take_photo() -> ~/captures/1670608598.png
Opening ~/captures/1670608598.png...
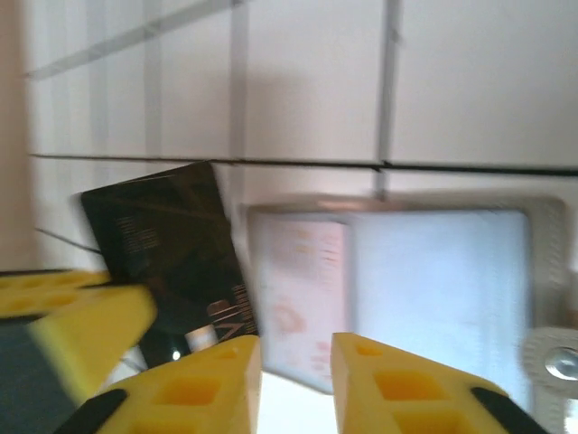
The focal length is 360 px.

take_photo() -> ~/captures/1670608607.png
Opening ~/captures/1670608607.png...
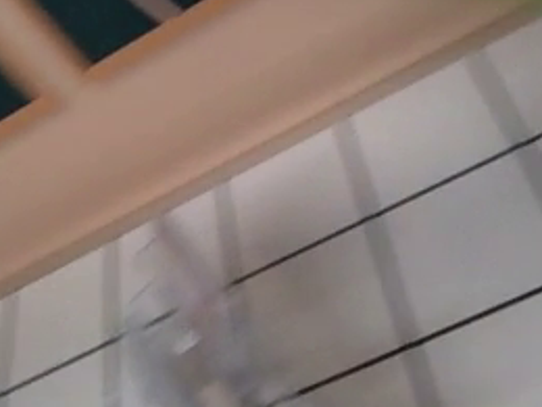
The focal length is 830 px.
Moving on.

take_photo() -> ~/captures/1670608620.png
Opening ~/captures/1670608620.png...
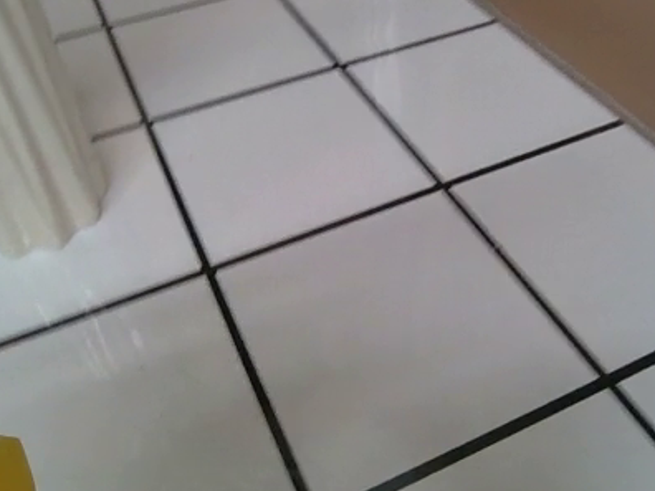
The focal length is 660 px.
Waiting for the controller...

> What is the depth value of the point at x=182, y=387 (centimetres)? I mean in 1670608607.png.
About 39.0 cm.
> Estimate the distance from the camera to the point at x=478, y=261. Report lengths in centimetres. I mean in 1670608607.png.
About 45.4 cm.
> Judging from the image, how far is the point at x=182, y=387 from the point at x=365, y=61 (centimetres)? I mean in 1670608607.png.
About 29.9 cm.
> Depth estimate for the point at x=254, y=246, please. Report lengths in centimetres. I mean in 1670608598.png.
About 21.8 cm.
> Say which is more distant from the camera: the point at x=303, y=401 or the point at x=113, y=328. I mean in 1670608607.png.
The point at x=113, y=328.
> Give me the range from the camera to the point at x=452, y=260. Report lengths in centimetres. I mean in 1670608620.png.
About 24.1 cm.
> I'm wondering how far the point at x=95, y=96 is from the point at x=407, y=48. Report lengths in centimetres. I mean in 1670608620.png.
About 16.1 cm.
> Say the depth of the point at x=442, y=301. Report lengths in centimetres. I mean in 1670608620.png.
About 22.8 cm.
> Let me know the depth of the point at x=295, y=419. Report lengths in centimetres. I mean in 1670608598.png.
About 21.9 cm.
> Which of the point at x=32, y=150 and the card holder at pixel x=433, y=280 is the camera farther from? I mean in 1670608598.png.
The point at x=32, y=150.
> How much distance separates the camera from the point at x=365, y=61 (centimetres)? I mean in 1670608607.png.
About 59.5 cm.
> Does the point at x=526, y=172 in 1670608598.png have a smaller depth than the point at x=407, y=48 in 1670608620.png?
Yes.
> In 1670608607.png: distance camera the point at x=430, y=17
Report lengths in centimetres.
About 57.8 cm.
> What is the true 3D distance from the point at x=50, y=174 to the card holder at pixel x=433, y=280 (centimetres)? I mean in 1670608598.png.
About 48.8 cm.
